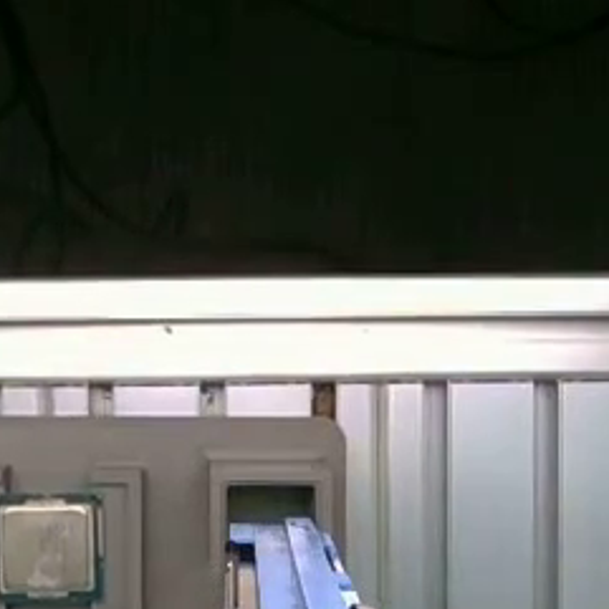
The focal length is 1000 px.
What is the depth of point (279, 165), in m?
1.190
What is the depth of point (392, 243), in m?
1.192
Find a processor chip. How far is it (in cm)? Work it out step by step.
Position in the image: (46, 549)
Edge pixels: (47, 497), (50, 603)
Apparent span = sqrt((50 - 47)^2 + (603 - 497)^2) = 106 px
Physical span ≈ 3.6 cm
Depth = focal length * physical span / apparent span = 1000 * 3.6 / 106 = 34.0 cm
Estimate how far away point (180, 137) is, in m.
1.189
